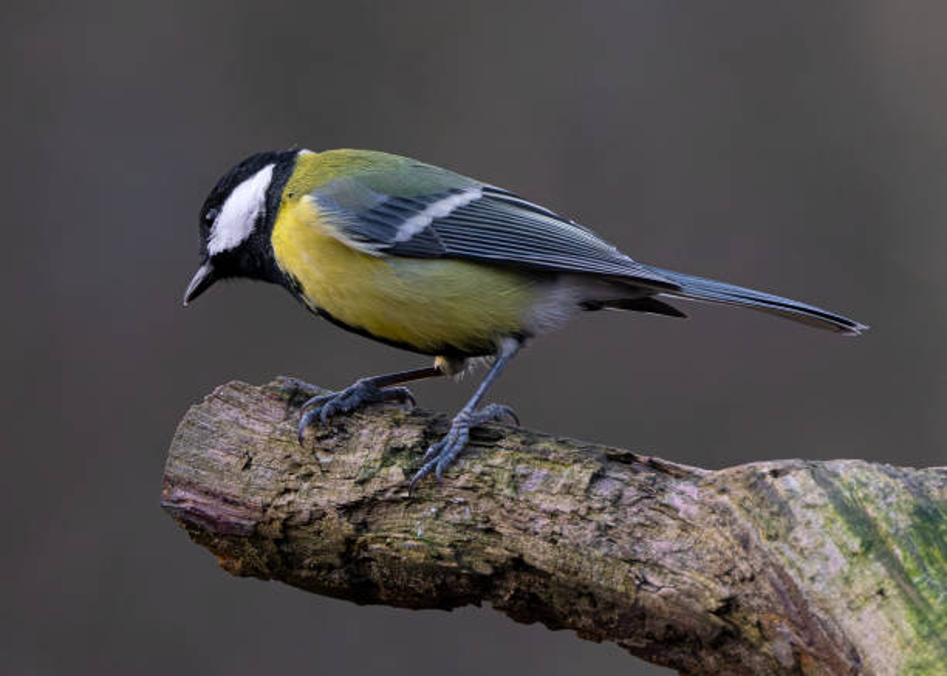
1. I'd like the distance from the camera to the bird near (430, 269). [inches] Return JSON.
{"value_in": 11.0}
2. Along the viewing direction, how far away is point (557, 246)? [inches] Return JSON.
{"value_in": 11.2}
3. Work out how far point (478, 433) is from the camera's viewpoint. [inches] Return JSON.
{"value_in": 10.1}
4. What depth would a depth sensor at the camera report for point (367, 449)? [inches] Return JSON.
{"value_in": 10.1}
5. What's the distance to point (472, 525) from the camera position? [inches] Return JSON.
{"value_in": 9.5}
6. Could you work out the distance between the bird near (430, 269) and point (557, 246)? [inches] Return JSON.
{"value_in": 1.0}
